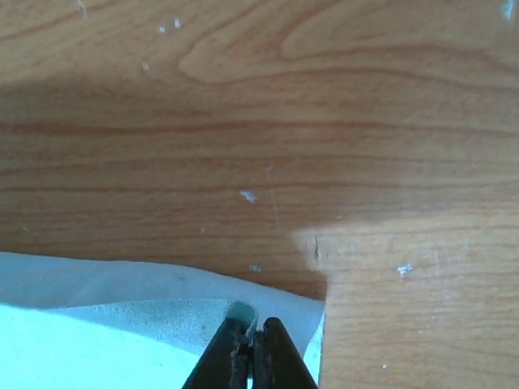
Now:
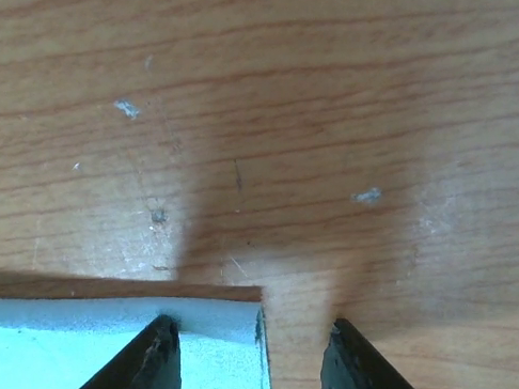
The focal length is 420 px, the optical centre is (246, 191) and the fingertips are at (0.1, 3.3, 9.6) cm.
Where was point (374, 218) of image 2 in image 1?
[406, 284]
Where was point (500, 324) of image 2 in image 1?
[491, 369]
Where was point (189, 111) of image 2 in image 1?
[290, 202]
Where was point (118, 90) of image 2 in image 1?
[244, 183]
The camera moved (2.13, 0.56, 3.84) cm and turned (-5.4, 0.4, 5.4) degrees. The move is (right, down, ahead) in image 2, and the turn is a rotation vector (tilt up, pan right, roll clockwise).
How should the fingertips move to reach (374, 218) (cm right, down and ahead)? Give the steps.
In image 1: (406, 284)
Lens distortion: small
Corrected for the turn = (406, 284) rotated by (5.4, -0.4, -5.4) degrees = (406, 228)
Parallax in x = 406 - 374 = 32 px
Pixels from centre = 406 - 246 = 160 px
Depth = (focal length * move right - pixels from centre * move ahead) / parallax = (420 * 2.13 - 160 * 3.84) / 32 = (894.6 - 614.4) / 32 = 280.2 / 32 = 8.8 cm
Right of the camera = (x - centre x) * depth / focal length = (374 - 246) * 8.8 / 420 = 2.7 cm
Down from the camera = (y - centre y) * depth / focal length = (218 - 191) * 8.8 / 420 = 0.6 cm
From the fingertips = (right, down, depth) - fingertips = (2.7, 0.6, 8.8) - (0.1, 3.3, 9.6) = (2.6, -2.7, -0.8) cm
Between the fingers? no
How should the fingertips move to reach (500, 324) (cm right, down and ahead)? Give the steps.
In image 1: (491, 369)
Lens distortion: small, but the shift is too small to rely on once the turn is undone
Depth by eye ~ 8.9 cm
Right of the camera = (x - centre x) * depth / focal length = (500 - 246) * 8.9 / 420 = 5.4 cm
Down from the camera = (y - centre y) * depth / focal length = (324 - 191) * 8.9 / 420 = 2.8 cm
From the fingertips = (right, down, depth) - fingertips = (5.4, 2.8, 8.9) - (0.1, 3.3, 9.6) = (5.3, -0.5, -0.7) cm
Between the fingers? no
